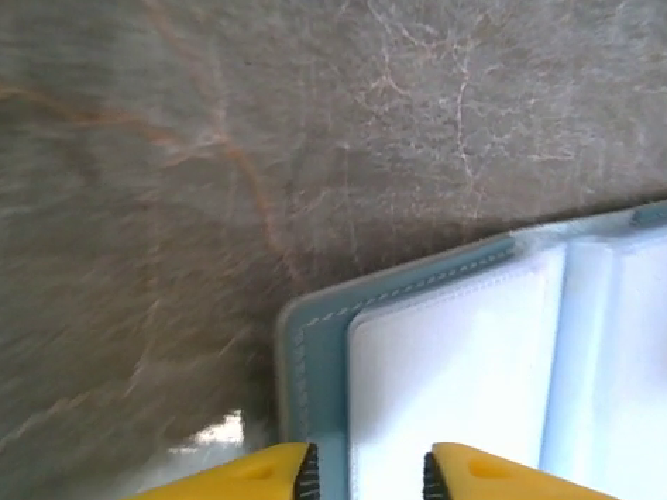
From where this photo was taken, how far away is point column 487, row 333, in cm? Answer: From where the picture was taken, point column 487, row 333 is about 10.8 centimeters away.
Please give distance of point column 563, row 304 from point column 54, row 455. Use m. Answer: Measured in 3D, the distance from point column 563, row 304 to point column 54, row 455 is 0.107 meters.
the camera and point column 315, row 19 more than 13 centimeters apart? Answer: No
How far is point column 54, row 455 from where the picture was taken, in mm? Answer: The distance between the lens and point column 54, row 455 is 87 millimeters.
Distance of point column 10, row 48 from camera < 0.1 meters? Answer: Yes
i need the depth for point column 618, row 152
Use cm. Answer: The distance between the lens and point column 618, row 152 is 13.3 centimeters.
